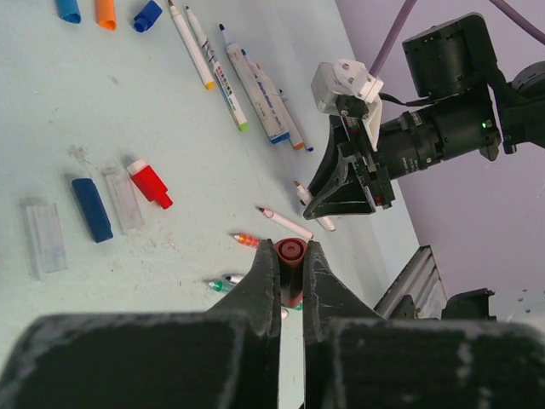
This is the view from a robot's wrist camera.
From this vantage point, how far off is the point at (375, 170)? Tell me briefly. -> Relative to the camera, the point at (375, 170) sits at a depth of 31.5 cm.
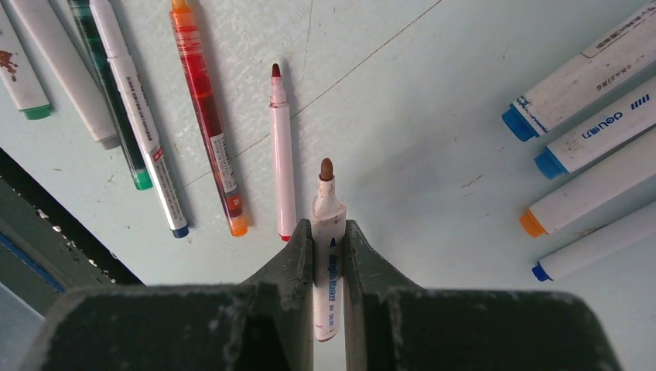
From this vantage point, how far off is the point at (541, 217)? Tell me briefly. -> Relative to the camera, the point at (541, 217) sits at a depth of 13.2 cm.
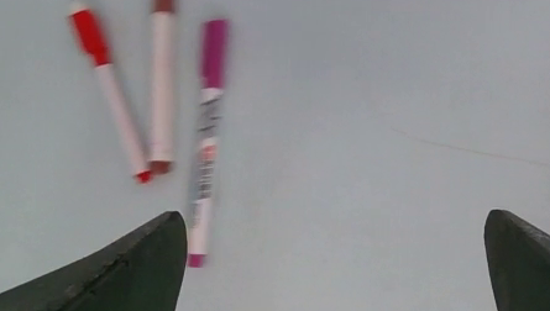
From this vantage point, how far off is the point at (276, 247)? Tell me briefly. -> Relative to the camera, the point at (276, 247) sits at a depth of 29.8 cm.
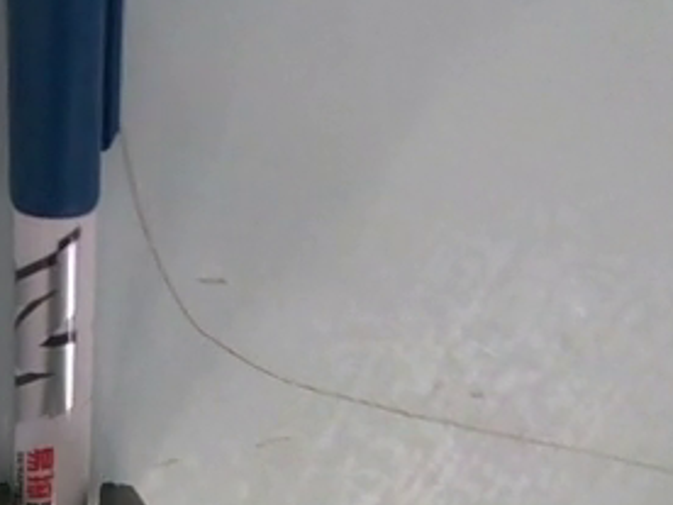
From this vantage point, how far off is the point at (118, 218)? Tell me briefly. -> Relative to the camera, the point at (118, 218) sits at a depth of 13.4 cm.
